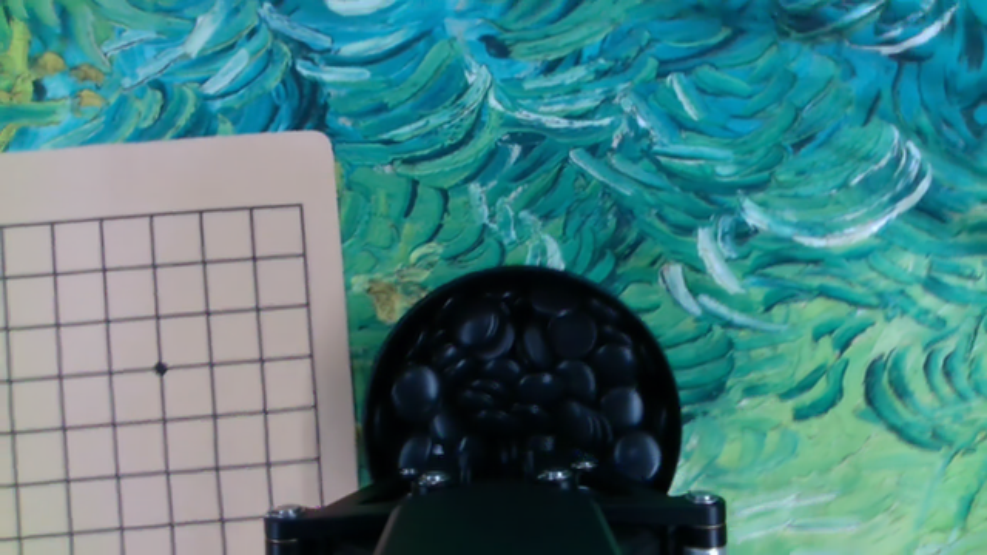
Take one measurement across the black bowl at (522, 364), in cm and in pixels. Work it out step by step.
True size ≈ 12.3 cm
Edge pixels: (375, 370), (673, 382)
Apparent size = √((673 − 375)² + (382 − 370)²) = 298 px
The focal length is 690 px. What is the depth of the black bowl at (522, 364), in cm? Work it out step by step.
Depth = focal length × true size ÷ apparent size = 690 × 12.3 ÷ 298 = 28.5 cm
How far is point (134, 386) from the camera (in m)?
0.32
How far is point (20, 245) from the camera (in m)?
0.32
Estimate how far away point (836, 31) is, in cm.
34.1
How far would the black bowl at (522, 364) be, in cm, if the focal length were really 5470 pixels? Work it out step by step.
Depth = focal length × true size ÷ apparent size = 5470 × 12.3 ÷ 298 = 225.8 cm
